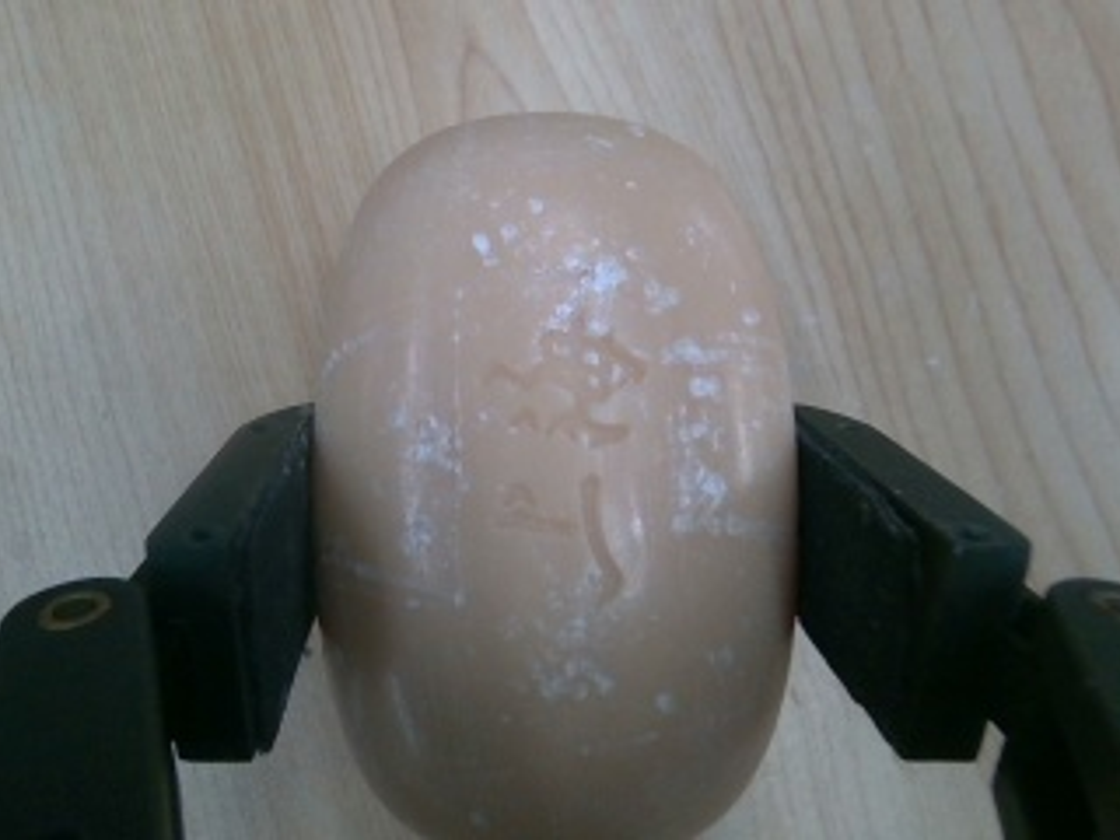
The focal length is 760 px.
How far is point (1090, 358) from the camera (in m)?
0.137
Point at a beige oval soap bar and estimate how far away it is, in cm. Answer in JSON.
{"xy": [554, 421], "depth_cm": 7.7}
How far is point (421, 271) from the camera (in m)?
0.082
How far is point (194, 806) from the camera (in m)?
0.123
